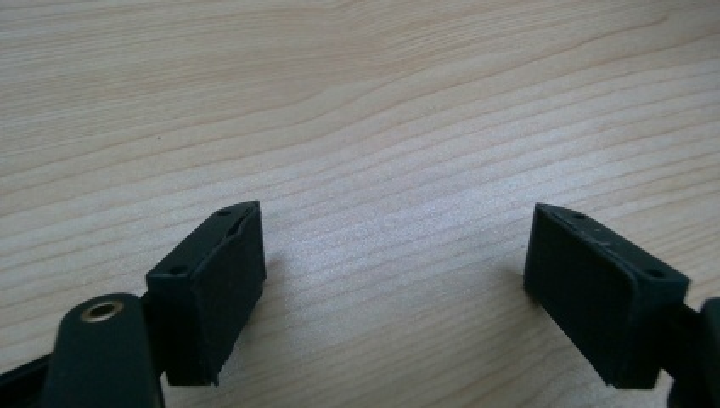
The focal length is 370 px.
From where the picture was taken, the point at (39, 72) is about 0.144 m away.
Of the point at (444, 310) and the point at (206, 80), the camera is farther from the point at (206, 80).
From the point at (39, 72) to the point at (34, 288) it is 0.093 m.
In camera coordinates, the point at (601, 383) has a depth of 0.092 m.
